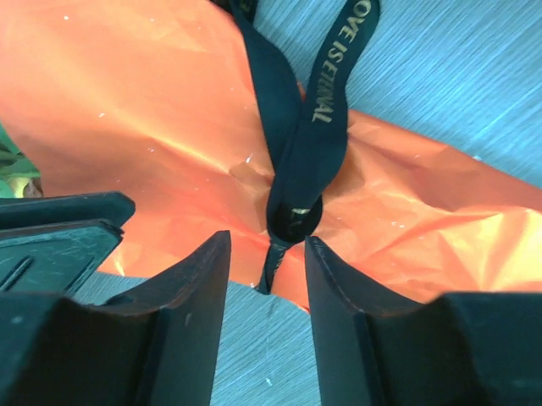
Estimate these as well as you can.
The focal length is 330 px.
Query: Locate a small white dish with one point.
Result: Not found
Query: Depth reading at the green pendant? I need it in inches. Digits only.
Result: Not visible
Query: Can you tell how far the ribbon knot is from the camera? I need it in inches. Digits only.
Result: 8.2
